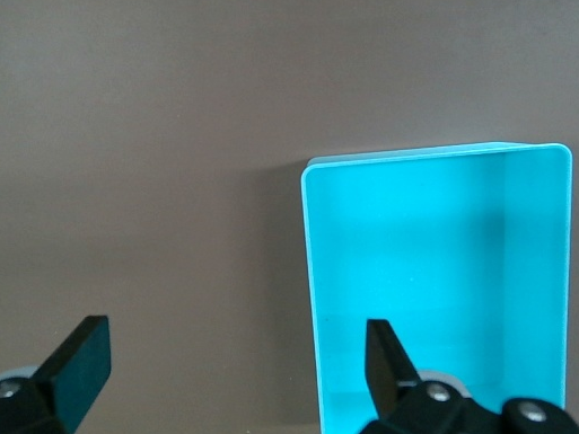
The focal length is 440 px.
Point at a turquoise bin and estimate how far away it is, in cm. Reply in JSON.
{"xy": [441, 241], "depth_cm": 50.0}
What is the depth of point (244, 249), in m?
0.511
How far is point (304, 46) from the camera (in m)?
0.468
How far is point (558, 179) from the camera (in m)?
0.388
